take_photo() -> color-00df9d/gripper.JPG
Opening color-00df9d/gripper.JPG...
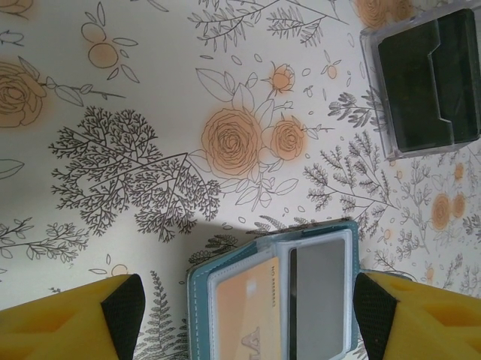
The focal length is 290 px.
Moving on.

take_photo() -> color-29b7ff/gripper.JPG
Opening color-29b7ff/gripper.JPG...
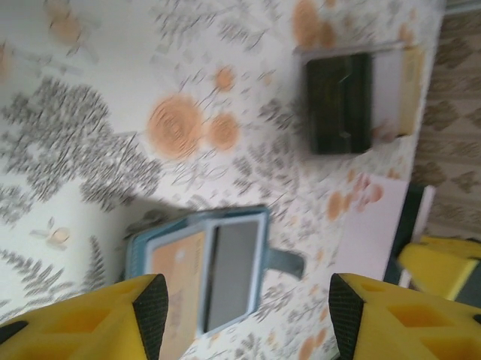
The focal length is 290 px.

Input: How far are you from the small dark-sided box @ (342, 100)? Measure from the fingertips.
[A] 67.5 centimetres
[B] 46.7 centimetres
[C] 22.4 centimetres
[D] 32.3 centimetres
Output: [C] 22.4 centimetres
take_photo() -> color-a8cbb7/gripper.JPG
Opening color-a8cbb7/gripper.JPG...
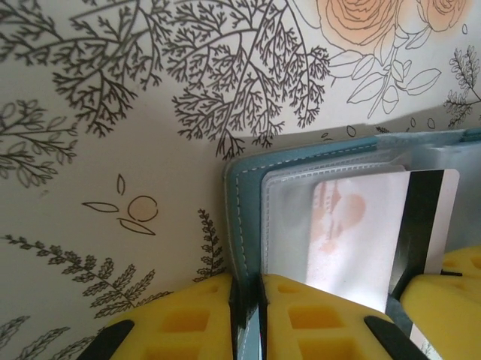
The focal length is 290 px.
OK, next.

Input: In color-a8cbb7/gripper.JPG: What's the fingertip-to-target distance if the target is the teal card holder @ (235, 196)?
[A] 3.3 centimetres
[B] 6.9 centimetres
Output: [A] 3.3 centimetres
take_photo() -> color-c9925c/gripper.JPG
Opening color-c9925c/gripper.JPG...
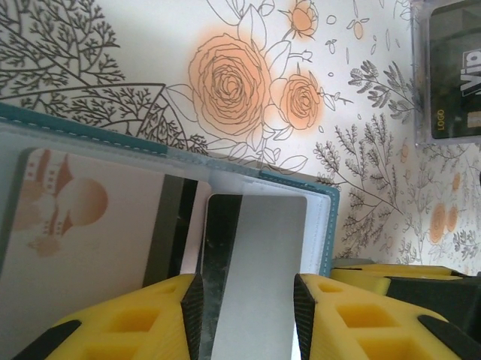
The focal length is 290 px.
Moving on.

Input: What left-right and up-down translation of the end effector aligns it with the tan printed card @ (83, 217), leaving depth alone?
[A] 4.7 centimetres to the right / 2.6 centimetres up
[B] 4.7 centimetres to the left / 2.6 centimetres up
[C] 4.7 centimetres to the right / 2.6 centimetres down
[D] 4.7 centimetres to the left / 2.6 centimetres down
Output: [B] 4.7 centimetres to the left / 2.6 centimetres up
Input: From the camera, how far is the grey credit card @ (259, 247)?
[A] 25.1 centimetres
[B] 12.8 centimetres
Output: [B] 12.8 centimetres
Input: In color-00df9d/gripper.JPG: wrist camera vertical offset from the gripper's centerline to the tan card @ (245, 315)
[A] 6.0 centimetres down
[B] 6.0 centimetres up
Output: [A] 6.0 centimetres down
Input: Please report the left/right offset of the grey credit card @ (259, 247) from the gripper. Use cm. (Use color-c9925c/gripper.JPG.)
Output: 0.5 centimetres to the right.
